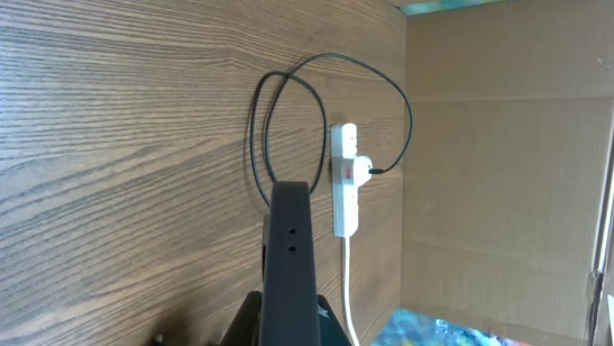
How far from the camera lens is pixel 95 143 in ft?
0.979

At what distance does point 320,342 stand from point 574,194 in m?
0.934

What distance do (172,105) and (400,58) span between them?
693 millimetres

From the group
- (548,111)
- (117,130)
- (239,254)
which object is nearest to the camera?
(117,130)

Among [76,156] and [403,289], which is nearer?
[76,156]

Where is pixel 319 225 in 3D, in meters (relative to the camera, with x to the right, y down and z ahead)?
(0.021, 0.090, 0.631)

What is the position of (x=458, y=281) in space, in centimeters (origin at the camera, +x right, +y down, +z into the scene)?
(39.6, 28.4, 96.1)

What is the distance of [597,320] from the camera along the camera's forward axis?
81.5 cm

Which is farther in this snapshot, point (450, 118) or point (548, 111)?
point (450, 118)

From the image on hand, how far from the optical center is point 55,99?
27.0cm

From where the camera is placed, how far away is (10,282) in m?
0.251

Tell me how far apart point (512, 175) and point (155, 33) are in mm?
820

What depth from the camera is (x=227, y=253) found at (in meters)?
0.441

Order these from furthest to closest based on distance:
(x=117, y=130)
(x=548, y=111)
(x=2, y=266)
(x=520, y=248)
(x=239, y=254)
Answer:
(x=520, y=248), (x=548, y=111), (x=239, y=254), (x=117, y=130), (x=2, y=266)

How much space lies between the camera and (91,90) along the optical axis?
0.294 meters

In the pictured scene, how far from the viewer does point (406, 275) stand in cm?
103.4

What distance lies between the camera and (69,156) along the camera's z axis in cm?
28.1

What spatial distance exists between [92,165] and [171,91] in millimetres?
107

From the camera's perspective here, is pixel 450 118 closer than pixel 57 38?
No

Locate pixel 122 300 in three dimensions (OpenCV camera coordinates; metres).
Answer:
(-0.171, 0.118, 0.327)

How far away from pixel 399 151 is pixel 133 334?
76.8 centimetres

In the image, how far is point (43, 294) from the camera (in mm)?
270

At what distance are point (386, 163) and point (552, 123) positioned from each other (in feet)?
1.182
